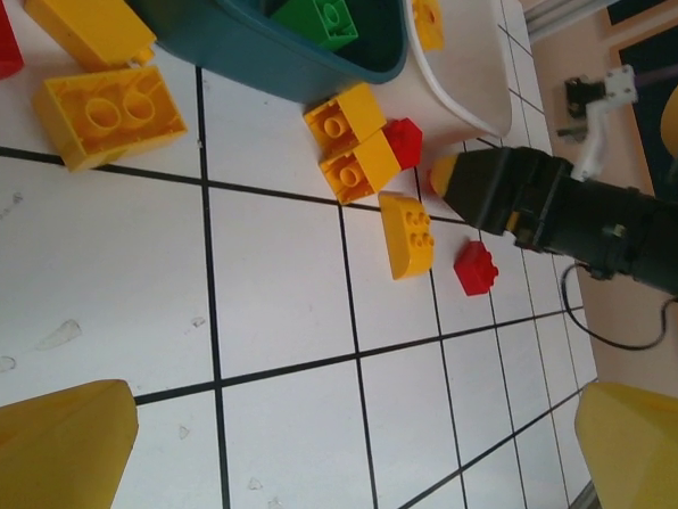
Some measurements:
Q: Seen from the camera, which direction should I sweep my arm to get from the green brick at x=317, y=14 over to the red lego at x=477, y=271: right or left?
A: right
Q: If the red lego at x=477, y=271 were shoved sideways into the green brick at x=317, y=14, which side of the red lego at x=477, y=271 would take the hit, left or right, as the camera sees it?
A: left
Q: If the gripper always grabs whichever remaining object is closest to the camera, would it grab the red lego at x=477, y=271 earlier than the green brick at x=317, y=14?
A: no
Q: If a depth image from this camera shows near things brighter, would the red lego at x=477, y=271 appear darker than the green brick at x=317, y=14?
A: yes
